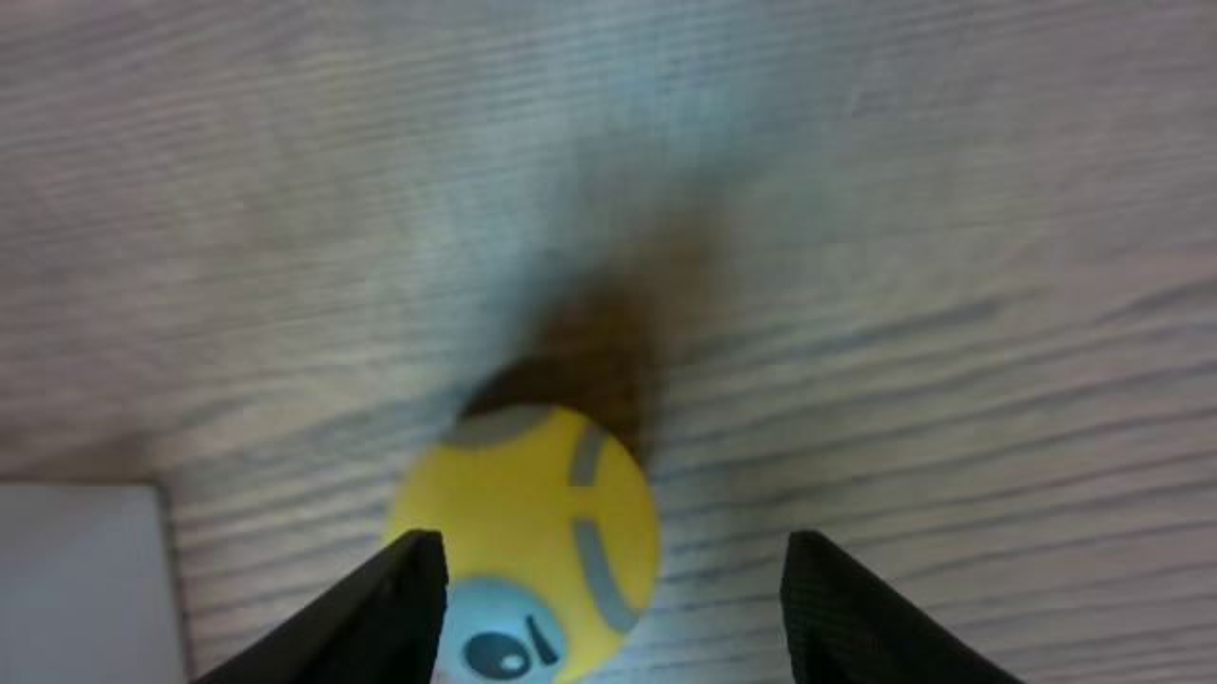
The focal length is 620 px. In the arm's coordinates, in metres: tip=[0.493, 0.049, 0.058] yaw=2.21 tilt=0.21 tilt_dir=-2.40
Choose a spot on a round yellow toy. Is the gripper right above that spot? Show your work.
Round yellow toy: at (529, 493)
Where the gripper would land: (606, 480)
Offset right in the image ≈ -0.015 m
Offset up in the image ≈ 0.000 m
Image right, in the arm's axes = (cos(yaw), sin(yaw)) = (cos(2.21), sin(2.21)) = (-0.597, 0.803)
Image up, in the arm's axes = (-sin(yaw), cos(yaw)) = (-0.803, -0.597)
Move = offset right × image right + offset up × image up = -0.015 × (-0.597, 0.803) + 0.000 × (-0.803, -0.597) = (0.009, -0.012) m
Target = tip + move = (0.493, 0.049) + (0.009, -0.012) = (0.502, 0.037) m
Length of the move = √(0.009² + (-0.012)²) = 0.015 m
Lined up (within 0.02 m)? 0.015 < 0.02, so yes
